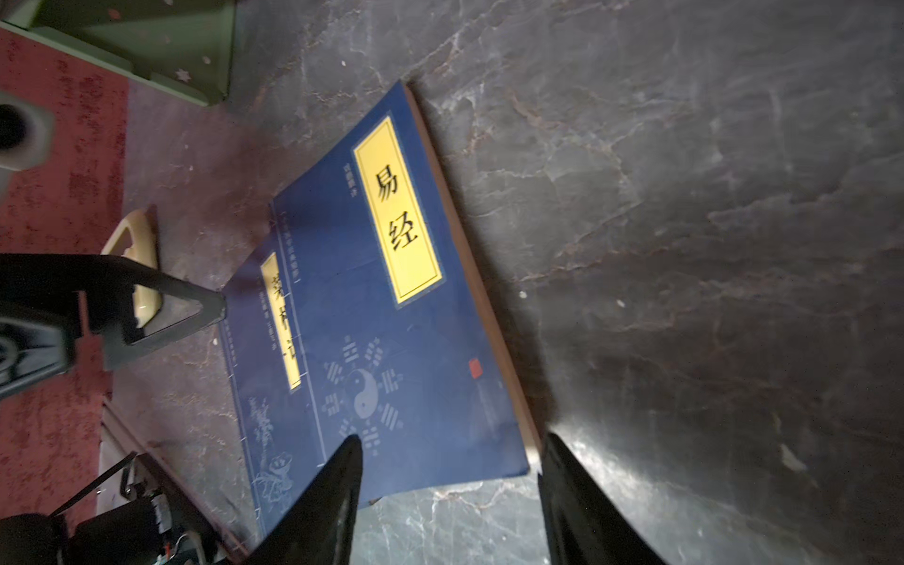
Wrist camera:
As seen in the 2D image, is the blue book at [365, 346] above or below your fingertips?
above
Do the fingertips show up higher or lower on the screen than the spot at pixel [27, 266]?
lower
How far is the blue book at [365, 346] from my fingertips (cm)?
9.3
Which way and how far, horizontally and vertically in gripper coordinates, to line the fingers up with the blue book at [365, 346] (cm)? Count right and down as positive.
[-4.6, 2.2]
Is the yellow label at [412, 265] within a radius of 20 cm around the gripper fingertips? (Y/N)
Y
